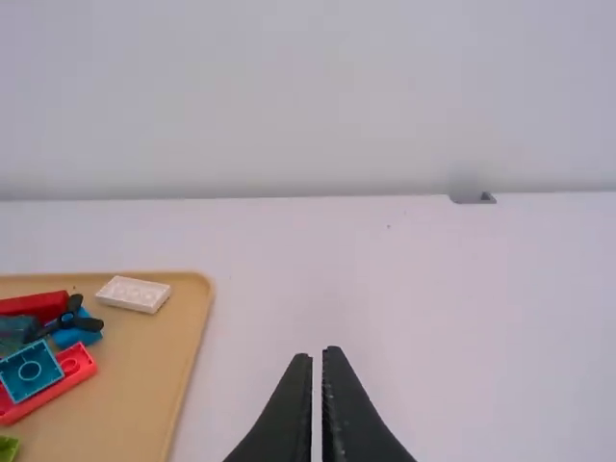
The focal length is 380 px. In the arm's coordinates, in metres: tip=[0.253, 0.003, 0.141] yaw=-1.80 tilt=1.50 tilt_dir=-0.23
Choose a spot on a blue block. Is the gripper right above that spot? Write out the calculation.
Blue block: at (31, 370)
Going straight down, the gripper lands: below the image
Gap right in the image ≈ -0.212 m
Gap up in the image ≈ 0.121 m
Image right, in the arm's axes = (cos(yaw), sin(yaw)) = (cos(-1.80), sin(-1.80)) = (-0.227, -0.974)
Image up, in the arm's axes = (-sin(yaw), cos(yaw)) = (0.974, -0.227)
Move = gap right · image right + gap up · image up = -0.212 · (-0.227, -0.974) + 0.121 · (0.974, -0.227) = (0.166, 0.179) m
Target = tip + move = (0.253, 0.003) + (0.166, 0.179) = (0.419, 0.182) m
Length of the move = √(0.166² + 0.179²) = 0.244 m
Lined up (within 0.02 m)? 0.244 ≥ 0.02, so no
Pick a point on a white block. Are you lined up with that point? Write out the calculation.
White block: at (122, 293)
Going straight down, the gripper lands: below the image
Gap right in the image ≈ -0.194 m
Gap up in the image ≈ 0.225 m
Image right, in the arm's axes = (cos(yaw), sin(yaw)) = (cos(-1.80), sin(-1.80)) = (-0.227, -0.974)
Image up, in the arm's axes = (-sin(yaw), cos(yaw)) = (0.974, -0.227)
Move = gap right · image right + gap up · image up = -0.194 · (-0.227, -0.974) + 0.225 · (0.974, -0.227) = (0.263, 0.138) m
Target = tip + move = (0.253, 0.003) + (0.263, 0.138) = (0.516, 0.141) m
Length of the move = √(0.263² + 0.138²) = 0.297 m
Lined up (within 0.02 m)? 0.297 ≥ 0.02, so no
